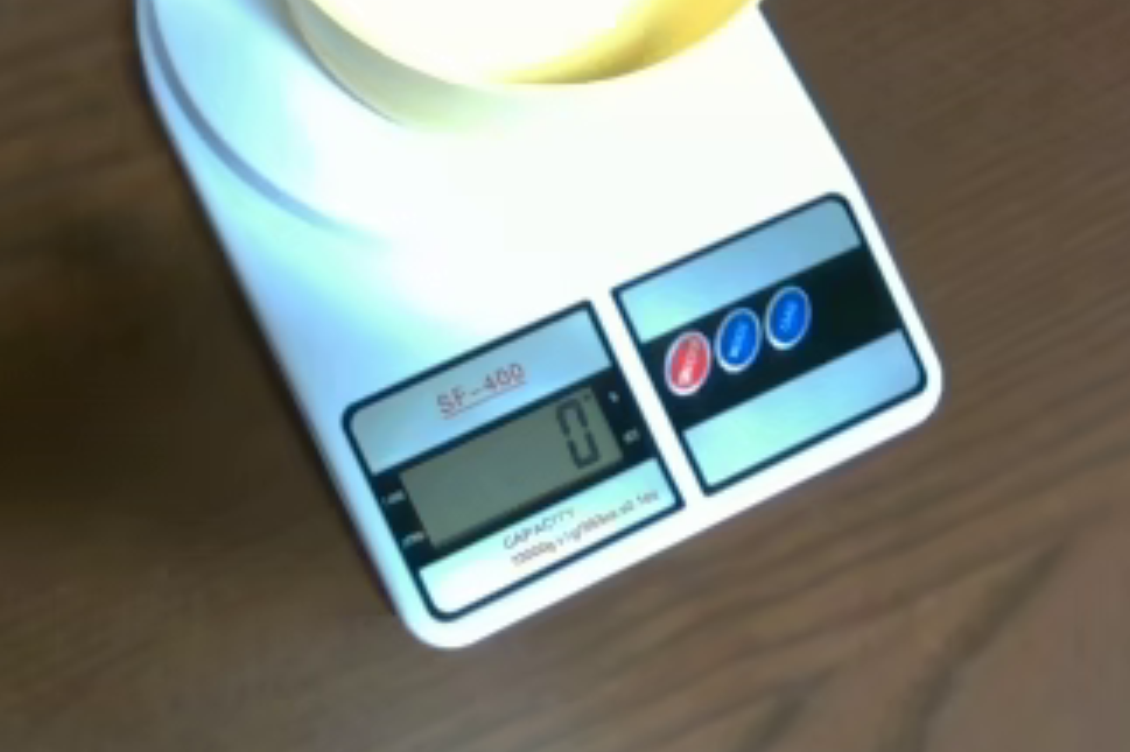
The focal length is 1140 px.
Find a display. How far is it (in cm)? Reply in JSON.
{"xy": [537, 456], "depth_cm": 27.1}
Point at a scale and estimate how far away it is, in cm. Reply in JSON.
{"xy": [582, 302], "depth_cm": 27.5}
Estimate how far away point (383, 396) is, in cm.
26.7
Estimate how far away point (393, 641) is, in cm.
28.0
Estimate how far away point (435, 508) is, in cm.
26.7
